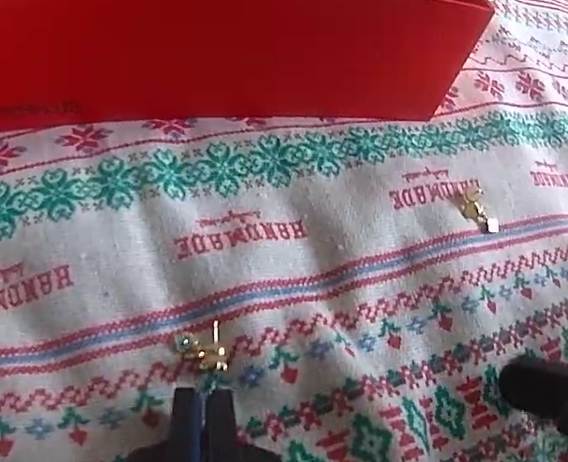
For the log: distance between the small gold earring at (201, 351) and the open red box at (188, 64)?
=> approx. 8.4 cm
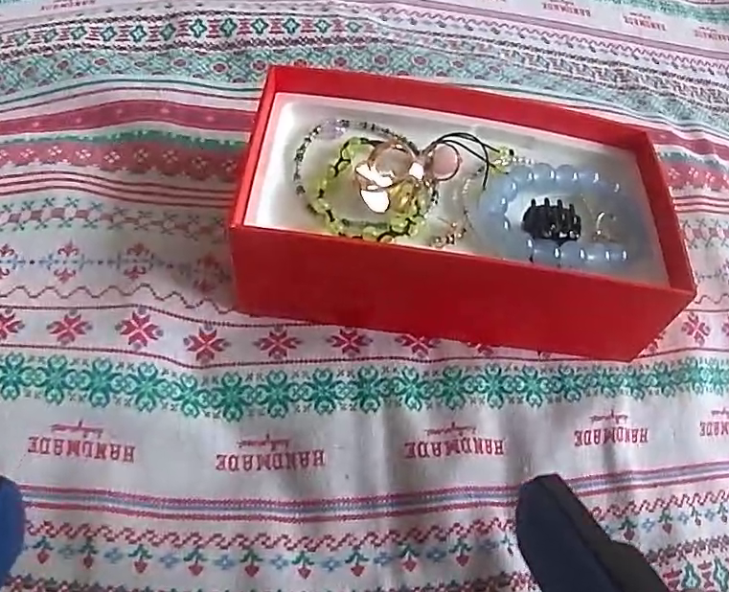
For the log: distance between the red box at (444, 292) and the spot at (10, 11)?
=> approx. 35.1 cm
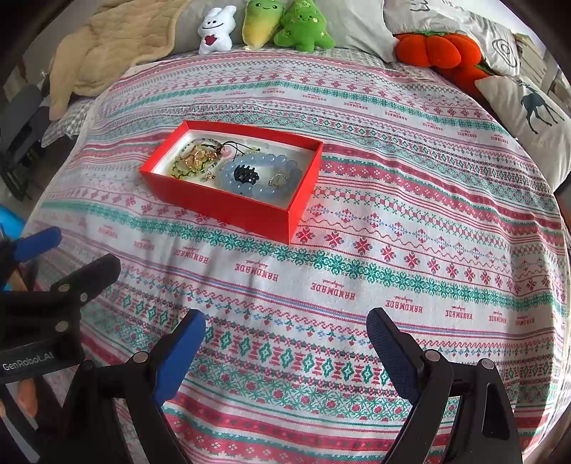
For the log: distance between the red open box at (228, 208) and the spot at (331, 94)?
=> approx. 28.9 cm
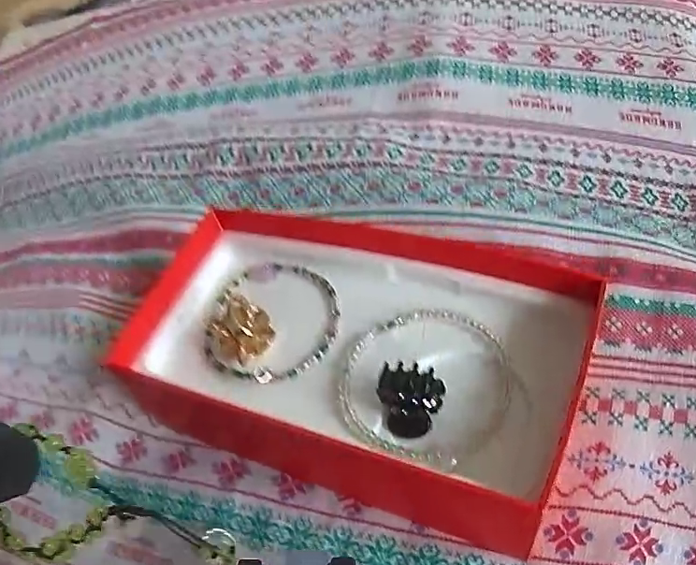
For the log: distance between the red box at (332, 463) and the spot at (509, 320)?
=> approx. 8.5 cm
